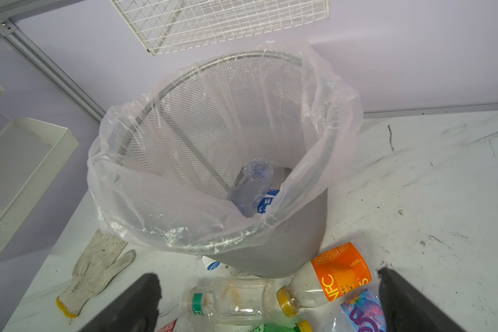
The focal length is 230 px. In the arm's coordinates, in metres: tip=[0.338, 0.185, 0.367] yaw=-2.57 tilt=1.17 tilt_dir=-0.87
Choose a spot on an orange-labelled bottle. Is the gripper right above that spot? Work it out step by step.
Orange-labelled bottle: at (339, 272)
Going straight down, the gripper lands at: (328, 331)
Gap right in the picture ~ 0.031 m
Gap up in the picture ~ 0.065 m
Picture right, in the arm's axes = (cos(yaw), sin(yaw)) = (cos(-2.57), sin(-2.57)) = (-0.841, -0.541)
Picture up, in the arm's axes = (-sin(yaw), cos(yaw)) = (0.541, -0.841)
Move = gap right * picture right + gap up * picture up = 0.031 * (-0.841, -0.541) + 0.065 * (0.541, -0.841) = (0.009, -0.071) m
New position = tip + move = (0.338, 0.185) + (0.009, -0.071) = (0.347, 0.114) m
Length of the move = sqrt(0.009**2 + (-0.071)**2) = 0.072 m
Lined up (within 0.02 m)? 0.072 >= 0.02, so no
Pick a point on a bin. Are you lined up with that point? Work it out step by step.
Bin: at (279, 254)
Going straight down, the gripper lands at: (328, 331)
Gap right in the picture ~ -0.039 m
Gap up in the picture ~ 0.070 m
Picture right, in the arm's axes = (cos(yaw), sin(yaw)) = (cos(-2.57), sin(-2.57)) = (-0.841, -0.541)
Picture up, in the arm's axes = (-sin(yaw), cos(yaw)) = (0.541, -0.841)
Move = gap right * picture right + gap up * picture up = -0.039 * (-0.841, -0.541) + 0.070 * (0.541, -0.841) = (0.071, -0.038) m
New position = tip + move = (0.338, 0.185) + (0.071, -0.038) = (0.409, 0.147) m
Length of the move = sqrt(0.071**2 + (-0.038)**2) = 0.081 m
Lined up (within 0.02 m)? 0.081 >= 0.02, so no
